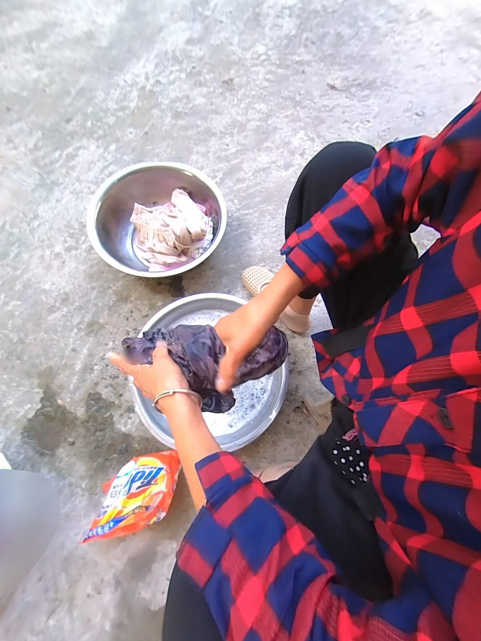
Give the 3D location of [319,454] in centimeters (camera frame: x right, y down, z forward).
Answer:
(11.7, 19.8, 34.8)

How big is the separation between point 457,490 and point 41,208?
1.15m

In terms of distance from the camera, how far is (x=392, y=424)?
0.22 meters

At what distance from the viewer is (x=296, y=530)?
21.6 cm

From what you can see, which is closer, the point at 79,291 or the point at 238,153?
the point at 79,291

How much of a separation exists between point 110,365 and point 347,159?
2.257ft

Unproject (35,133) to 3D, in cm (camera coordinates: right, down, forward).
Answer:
(-77.2, -70.3, 88.5)

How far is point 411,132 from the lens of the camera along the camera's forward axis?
3.298ft

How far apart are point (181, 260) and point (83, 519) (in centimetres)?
64.9

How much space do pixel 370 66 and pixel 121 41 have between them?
118.6 cm

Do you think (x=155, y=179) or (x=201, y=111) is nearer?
(x=155, y=179)

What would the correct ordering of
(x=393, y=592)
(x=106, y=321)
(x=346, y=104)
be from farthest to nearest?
(x=346, y=104) → (x=106, y=321) → (x=393, y=592)

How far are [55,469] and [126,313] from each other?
1.353 ft

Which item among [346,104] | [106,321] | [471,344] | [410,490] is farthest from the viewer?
[346,104]

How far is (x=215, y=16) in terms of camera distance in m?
1.22

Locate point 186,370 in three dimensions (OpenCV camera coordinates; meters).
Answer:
(-0.070, 0.065, 0.304)

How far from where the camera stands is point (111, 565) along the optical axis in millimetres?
494

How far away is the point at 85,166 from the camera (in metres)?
0.85

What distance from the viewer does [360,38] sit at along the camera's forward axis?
1168 millimetres

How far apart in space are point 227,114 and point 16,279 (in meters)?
1.00

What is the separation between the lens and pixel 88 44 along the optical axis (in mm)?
1095

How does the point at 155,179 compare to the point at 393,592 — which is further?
the point at 155,179

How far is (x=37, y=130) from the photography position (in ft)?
2.93
